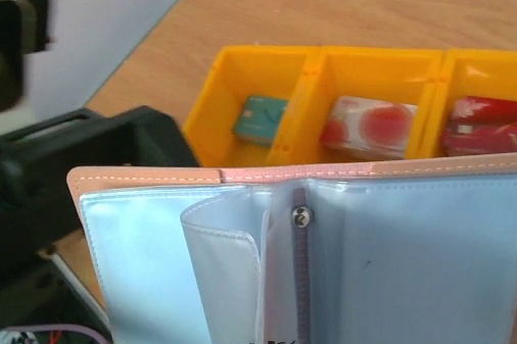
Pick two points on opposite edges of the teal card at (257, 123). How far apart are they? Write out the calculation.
True size ≈ 5.9 cm
Edges: (251, 142), (267, 97)
Size in pixels = √((267 - 251)² + (142 - 97)²) = 48 px
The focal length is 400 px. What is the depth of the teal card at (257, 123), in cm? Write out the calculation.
Distance = focal length × true size / size in pixels = 400 × 5.9 / 48 = 49.2 cm
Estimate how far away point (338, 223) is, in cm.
11.4
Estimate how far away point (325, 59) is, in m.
0.400
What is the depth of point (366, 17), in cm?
50.5
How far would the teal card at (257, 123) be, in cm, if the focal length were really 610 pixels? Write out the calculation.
Distance = focal length × true size / size in pixels = 610 × 5.9 / 48 = 75.0 cm
